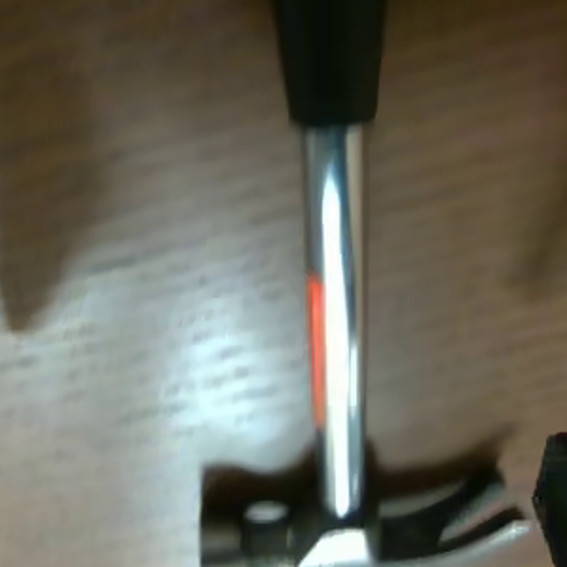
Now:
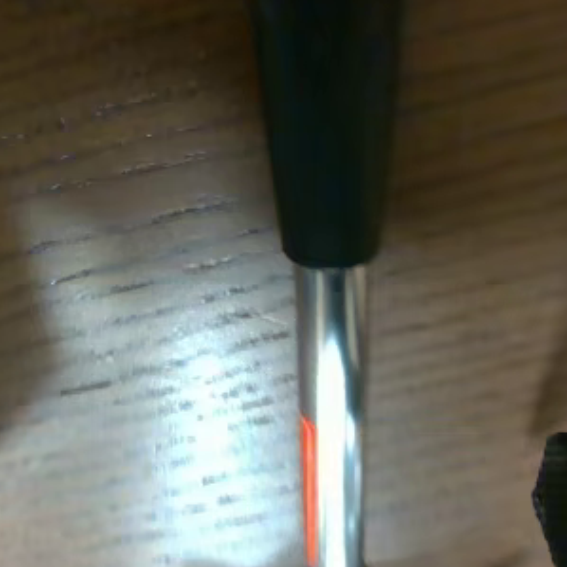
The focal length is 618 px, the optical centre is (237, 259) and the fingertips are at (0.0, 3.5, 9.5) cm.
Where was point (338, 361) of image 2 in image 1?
[339, 225]
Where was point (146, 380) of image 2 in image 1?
[169, 257]
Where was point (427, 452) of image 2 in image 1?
[423, 327]
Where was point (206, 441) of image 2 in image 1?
[223, 315]
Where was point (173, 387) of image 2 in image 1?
[193, 264]
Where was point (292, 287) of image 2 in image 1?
[298, 154]
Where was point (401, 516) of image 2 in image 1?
[399, 391]
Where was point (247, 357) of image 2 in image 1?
[261, 233]
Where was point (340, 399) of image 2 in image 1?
[343, 266]
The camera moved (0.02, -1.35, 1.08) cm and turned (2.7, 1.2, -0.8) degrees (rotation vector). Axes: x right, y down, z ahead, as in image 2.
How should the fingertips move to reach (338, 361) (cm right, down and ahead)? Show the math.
Match in image 1: (339, 225)
Lens distortion: small
Without the rotation = (339, 225) rotated by (-2.7, -1.2, 0.8) degrees = (326, 256)
Parallax in y = 256 − 361 = -105 px
Pixels from centre = 256 − 259 = -3 px
Depth = (focal length × move down − pixels from centre × move ahead) / parallax = (618 × (-1.35) − (-3) × 1.08) / (-105) = (-834.3 − (-3.24)) / (-105) = -831.06 / (-105) = 7.9 cm
Right of the camera = (x − centre x) × depth / focal length = (338 − 237) × 7.9 / 618 = 1.3 cm
Down from the camera = (y − centre y) × depth / focal length = (361 − 259) × 7.9 / 618 = 1.3 cm
Offset = (right, down, depth) − fingertips = (1.3, 1.3, 7.9) − (0.0, 3.5, 9.5) = (1.3, -2.2, -1.6) cm
Is that point where the fingertips would close? no
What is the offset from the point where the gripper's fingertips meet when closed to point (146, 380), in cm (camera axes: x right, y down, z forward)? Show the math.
Match in image 1: (169, 257)
Lens distortion: small
Without the rotation = (169, 257) rotated by (-2.7, -1.2, 0.8) degrees = (156, 285)
Parallax in y = 285 − 380 = -95 px
Pixels from centre = 285 − 259 = 26 px
Depth = (focal length × move down − pixels from centre × move ahead) / parallax = (618 × (-1.35) − 26 × 1.08) / (-95) = (-834.3 − 28.08) / (-95) = -862.38 / (-95) = 9.1 cm
Right of the camera = (x − centre x) × depth / focal length = (146 − 237) × 9.1 / 618 = -1.3 cm
Down from the camera = (y − centre y) × depth / focal length = (380 − 259) × 9.1 / 618 = 1.8 cm
Offset = (right, down, depth) − fingertips = (-1.3, 1.8, 9.1) − (0.0, 3.5, 9.5) = (-1.3, -1.7, -0.4) cm
Is that point where the fingertips would close? maybe
